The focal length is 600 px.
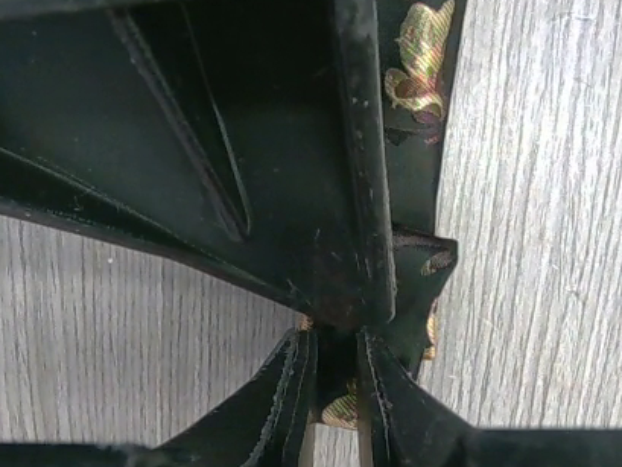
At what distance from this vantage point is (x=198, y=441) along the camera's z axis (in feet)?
0.26

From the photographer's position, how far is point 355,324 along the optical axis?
0.384 ft

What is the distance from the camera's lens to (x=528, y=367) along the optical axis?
0.559 ft

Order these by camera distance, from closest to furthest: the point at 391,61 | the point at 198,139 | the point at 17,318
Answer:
the point at 198,139 < the point at 391,61 < the point at 17,318

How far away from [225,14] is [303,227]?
3.7 centimetres

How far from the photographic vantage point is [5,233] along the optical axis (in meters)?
0.17

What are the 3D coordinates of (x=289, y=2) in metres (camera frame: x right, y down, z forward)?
(-0.002, -0.027, 0.071)

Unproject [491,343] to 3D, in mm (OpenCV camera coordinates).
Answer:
(53, 32, 170)

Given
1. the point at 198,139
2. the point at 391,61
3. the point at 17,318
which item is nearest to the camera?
the point at 198,139

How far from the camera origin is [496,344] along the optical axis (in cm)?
17.0

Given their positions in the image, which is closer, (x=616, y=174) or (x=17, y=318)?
(x=616, y=174)

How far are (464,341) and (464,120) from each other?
6.3 cm

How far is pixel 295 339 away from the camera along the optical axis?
13.5cm

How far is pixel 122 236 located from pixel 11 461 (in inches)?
2.53

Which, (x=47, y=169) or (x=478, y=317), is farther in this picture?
(x=478, y=317)

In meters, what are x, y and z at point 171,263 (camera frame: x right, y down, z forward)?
(-0.040, 0.009, 0.173)

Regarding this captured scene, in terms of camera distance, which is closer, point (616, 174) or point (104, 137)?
point (104, 137)

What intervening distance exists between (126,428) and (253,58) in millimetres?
143

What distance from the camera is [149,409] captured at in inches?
7.14

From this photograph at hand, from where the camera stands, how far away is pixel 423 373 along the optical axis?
17.3 cm

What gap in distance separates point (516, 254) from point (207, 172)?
0.351ft

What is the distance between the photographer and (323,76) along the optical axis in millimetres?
78

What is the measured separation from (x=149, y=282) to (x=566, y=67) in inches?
5.06
